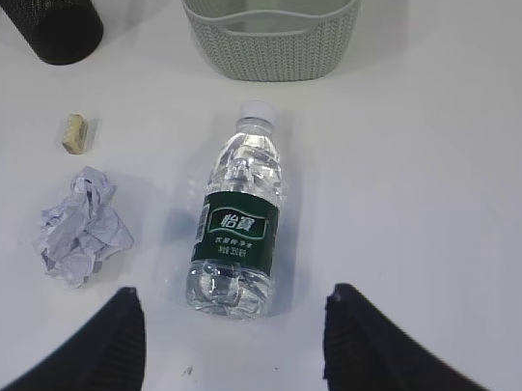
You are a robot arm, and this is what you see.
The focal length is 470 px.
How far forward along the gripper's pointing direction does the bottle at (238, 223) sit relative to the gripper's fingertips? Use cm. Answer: Estimated 20.2 cm.
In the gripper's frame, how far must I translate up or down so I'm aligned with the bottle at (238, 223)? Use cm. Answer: Move the gripper 8.2 cm down.
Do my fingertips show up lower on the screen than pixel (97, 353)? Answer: No.
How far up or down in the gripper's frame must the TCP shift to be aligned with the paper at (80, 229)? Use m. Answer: Go 0.100 m down.
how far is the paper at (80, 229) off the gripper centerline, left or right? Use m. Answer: Estimate: 0.113 m left.
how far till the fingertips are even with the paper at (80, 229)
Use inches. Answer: Still 9.1 in.
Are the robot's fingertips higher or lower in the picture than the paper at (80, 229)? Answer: The robot's fingertips are lower in the picture.
